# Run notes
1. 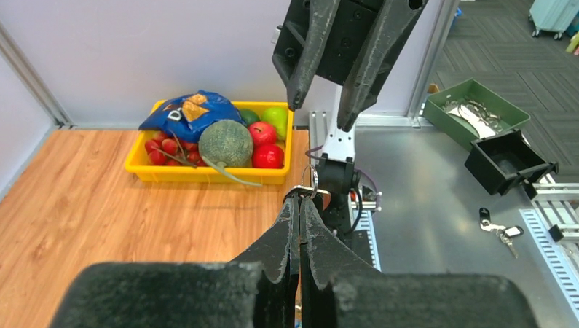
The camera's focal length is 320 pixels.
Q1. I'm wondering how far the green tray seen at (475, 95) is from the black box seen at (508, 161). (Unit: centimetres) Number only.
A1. 24.4

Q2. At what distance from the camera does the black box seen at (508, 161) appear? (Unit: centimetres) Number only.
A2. 76.8

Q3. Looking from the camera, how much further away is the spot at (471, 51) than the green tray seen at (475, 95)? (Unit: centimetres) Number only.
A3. 181.5

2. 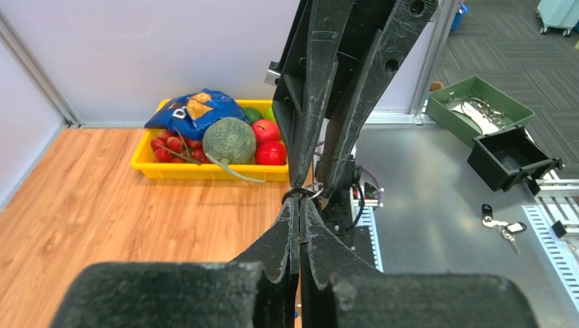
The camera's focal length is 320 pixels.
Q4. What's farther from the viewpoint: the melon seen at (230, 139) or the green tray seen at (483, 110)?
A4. green tray

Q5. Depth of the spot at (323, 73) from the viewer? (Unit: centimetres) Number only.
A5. 16.8

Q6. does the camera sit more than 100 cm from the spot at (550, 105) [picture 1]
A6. Yep.

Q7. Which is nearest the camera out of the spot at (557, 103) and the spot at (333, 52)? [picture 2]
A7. spot at (333, 52)

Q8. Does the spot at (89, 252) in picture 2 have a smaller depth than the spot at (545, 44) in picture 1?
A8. Yep.

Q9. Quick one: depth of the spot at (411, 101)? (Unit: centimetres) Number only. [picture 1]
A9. 86.7

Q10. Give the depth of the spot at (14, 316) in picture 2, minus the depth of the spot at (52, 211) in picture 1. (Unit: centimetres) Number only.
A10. -13.5

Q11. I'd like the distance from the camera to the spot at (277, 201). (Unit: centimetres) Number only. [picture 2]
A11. 72.0

